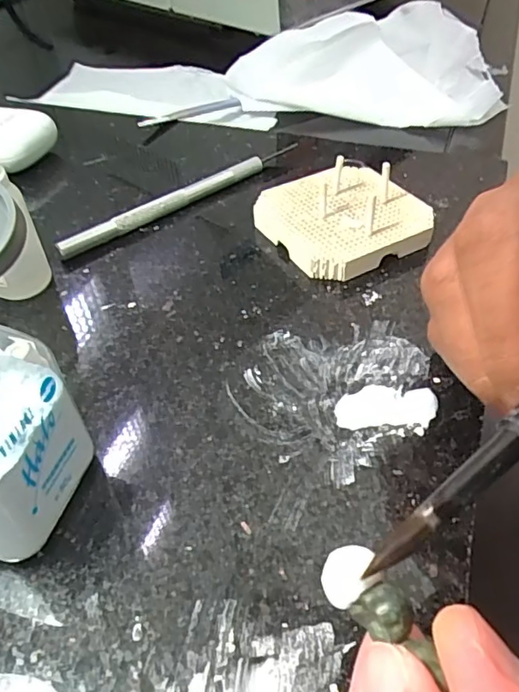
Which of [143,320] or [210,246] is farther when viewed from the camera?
[210,246]

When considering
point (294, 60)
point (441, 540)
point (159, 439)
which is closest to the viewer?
point (441, 540)

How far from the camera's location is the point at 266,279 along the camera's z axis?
22.5cm

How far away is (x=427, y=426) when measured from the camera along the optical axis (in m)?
0.171

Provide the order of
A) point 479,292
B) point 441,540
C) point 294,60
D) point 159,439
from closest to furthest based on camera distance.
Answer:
point 479,292
point 441,540
point 159,439
point 294,60

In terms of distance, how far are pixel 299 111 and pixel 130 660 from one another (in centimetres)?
35.5

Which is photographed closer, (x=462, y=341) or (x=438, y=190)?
(x=462, y=341)

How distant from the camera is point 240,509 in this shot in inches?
6.05

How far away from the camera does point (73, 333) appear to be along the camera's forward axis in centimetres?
20.7

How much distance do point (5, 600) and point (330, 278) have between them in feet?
0.513

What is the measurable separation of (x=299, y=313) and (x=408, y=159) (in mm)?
134

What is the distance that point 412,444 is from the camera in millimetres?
167

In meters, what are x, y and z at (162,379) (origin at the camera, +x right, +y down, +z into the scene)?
(-0.034, 0.012, 0.189)

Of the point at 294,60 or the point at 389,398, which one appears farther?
the point at 294,60

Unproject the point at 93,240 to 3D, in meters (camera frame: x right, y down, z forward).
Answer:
(-0.074, -0.047, 0.241)

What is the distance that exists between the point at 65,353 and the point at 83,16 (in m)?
0.581

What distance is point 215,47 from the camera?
1.710 feet

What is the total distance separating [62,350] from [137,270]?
51mm

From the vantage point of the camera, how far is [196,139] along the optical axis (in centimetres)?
32.1

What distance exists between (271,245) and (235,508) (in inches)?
5.00

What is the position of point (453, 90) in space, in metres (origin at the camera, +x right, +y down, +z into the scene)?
(0.131, -0.173, 0.367)

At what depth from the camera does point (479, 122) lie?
35.8 centimetres

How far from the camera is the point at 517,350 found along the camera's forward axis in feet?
0.381
